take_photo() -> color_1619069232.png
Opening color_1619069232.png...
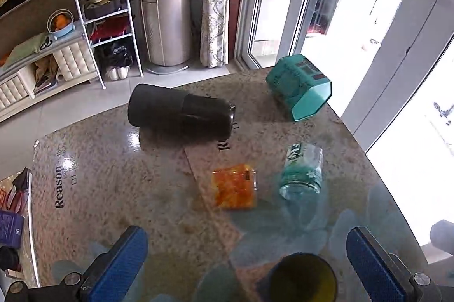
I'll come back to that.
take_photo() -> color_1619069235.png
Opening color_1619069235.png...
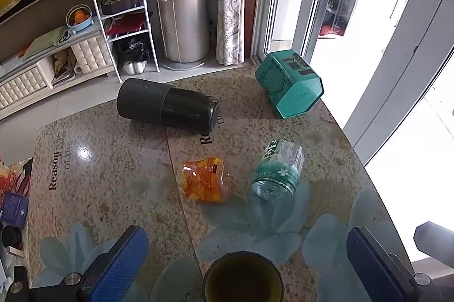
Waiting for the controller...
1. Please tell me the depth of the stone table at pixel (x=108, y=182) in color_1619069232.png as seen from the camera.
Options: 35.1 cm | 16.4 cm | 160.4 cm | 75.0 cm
35.1 cm
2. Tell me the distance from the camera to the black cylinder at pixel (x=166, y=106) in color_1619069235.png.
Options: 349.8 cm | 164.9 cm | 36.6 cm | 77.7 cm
36.6 cm
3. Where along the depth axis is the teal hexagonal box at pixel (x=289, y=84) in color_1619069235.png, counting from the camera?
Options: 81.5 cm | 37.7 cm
37.7 cm
